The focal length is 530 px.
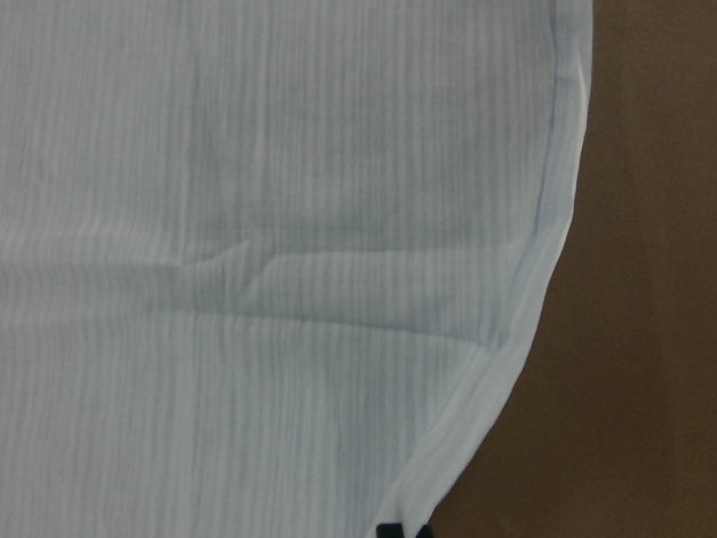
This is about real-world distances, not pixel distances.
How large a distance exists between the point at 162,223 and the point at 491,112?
144mm

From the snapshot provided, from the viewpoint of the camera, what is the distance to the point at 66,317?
0.225 meters

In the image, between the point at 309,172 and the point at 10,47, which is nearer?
the point at 309,172

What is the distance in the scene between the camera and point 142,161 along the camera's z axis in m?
0.230

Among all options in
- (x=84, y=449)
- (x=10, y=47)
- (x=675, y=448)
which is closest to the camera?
(x=675, y=448)

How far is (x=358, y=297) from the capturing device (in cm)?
21.2

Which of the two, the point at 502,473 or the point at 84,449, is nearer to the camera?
the point at 502,473

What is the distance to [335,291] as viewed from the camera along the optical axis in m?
0.213

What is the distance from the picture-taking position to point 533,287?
20.4 centimetres

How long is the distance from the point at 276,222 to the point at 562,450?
0.142 m

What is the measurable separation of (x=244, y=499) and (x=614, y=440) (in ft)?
0.472

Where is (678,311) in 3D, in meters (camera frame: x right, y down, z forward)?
(0.120, 0.016, 0.198)

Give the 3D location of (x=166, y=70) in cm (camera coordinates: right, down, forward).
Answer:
(-8.5, -8.7, 23.3)

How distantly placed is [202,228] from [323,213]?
0.052 m

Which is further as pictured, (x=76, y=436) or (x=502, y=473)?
(x=76, y=436)

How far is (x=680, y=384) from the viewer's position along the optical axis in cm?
19.5

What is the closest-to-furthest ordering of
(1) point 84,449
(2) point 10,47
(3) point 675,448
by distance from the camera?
1. (3) point 675,448
2. (1) point 84,449
3. (2) point 10,47

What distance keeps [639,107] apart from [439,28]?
8.6cm

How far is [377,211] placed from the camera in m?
0.215

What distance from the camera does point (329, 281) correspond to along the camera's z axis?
214 millimetres

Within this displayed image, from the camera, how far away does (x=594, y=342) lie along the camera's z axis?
0.657 ft

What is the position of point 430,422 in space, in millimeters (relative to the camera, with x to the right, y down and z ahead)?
(28, 59, 203)

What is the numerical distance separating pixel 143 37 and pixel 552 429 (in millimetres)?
238
